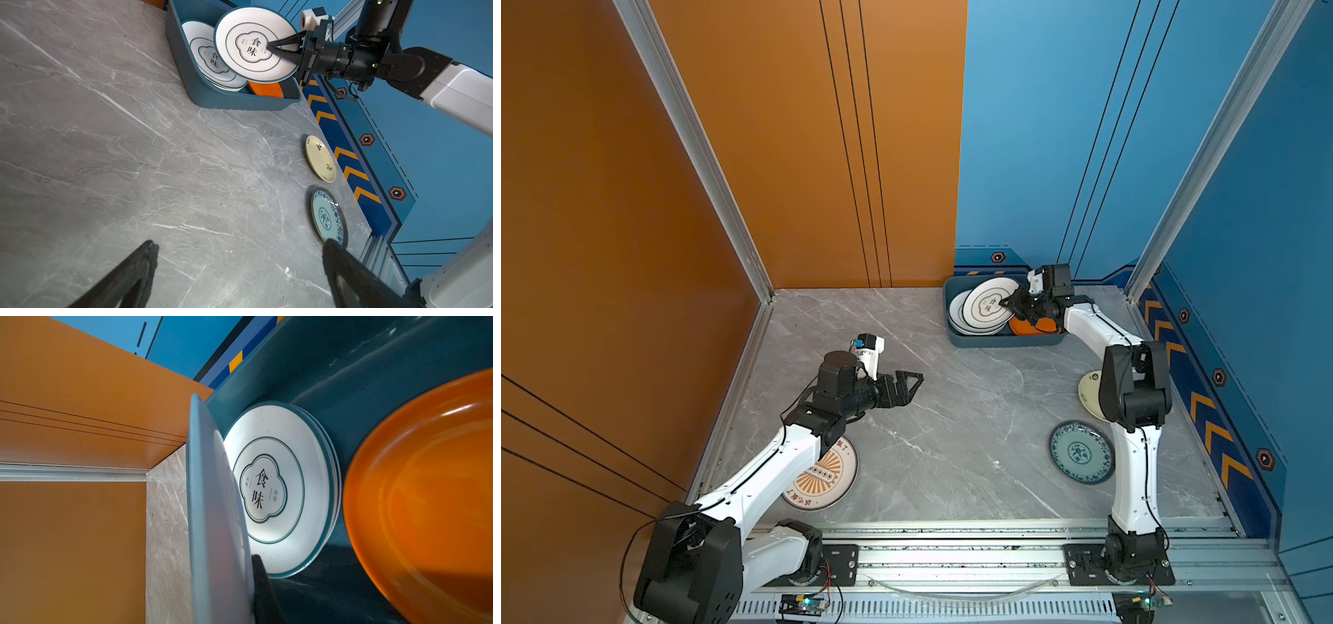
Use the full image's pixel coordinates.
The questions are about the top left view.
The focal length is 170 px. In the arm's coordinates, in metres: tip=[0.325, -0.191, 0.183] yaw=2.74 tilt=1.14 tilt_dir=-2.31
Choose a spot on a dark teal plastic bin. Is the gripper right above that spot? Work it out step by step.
Dark teal plastic bin: pixel (192, 88)
Where the gripper would land: (156, 261)
Error right in the image: about -0.008 m (measured in the arm's xy plane; from this camera angle, the point appears right of the landing spot)
Error up in the image: about 0.253 m
Image right, in the arm's axes = (cos(yaw), sin(yaw)) = (cos(2.74), sin(2.74)) = (-0.920, 0.391)
Image up, in the arm's axes = (-sin(yaw), cos(yaw)) = (-0.391, -0.920)
Move = error right * image right + error up * image up = -0.008 * (-0.920, 0.391) + 0.253 * (-0.391, -0.920) = (-0.092, -0.236) m
Goal = tip + move = (0.325, -0.191) + (-0.092, -0.236) = (0.233, -0.427) m
Length of the move = sqrt((-0.092)^2 + (-0.236)^2) = 0.253 m
Lined up (within 0.02 m)? 0.253 >= 0.02, so no
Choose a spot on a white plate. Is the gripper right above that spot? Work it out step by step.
White plate: pixel (231, 63)
Where the gripper would land: (156, 261)
Error right in the image: about 0.045 m
Error up in the image: about 0.310 m
Image right, in the arm's axes = (cos(yaw), sin(yaw)) = (cos(2.74), sin(2.74)) = (-0.920, 0.391)
Image up, in the arm's axes = (-sin(yaw), cos(yaw)) = (-0.391, -0.920)
Move = error right * image right + error up * image up = 0.045 * (-0.920, 0.391) + 0.310 * (-0.391, -0.920) = (-0.163, -0.268) m
Goal = tip + move = (0.325, -0.191) + (-0.163, -0.268) = (0.162, -0.459) m
Length of the move = sqrt((-0.163)^2 + (-0.268)^2) = 0.314 m
Lined up (within 0.02 m)? 0.314 >= 0.02, so no
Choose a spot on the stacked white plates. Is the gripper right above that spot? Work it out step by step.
Stacked white plates: pixel (211, 67)
Where the gripper would land: (156, 261)
Error right in the image: about 0.023 m
Error up in the image: about 0.341 m
Image right, in the arm's axes = (cos(yaw), sin(yaw)) = (cos(2.74), sin(2.74)) = (-0.920, 0.391)
Image up, in the arm's axes = (-sin(yaw), cos(yaw)) = (-0.391, -0.920)
Move = error right * image right + error up * image up = 0.023 * (-0.920, 0.391) + 0.341 * (-0.391, -0.920) = (-0.154, -0.305) m
Goal = tip + move = (0.325, -0.191) + (-0.154, -0.305) = (0.171, -0.496) m
Length of the move = sqrt((-0.154)^2 + (-0.305)^2) = 0.342 m
Lined up (within 0.02 m)? 0.342 >= 0.02, so no
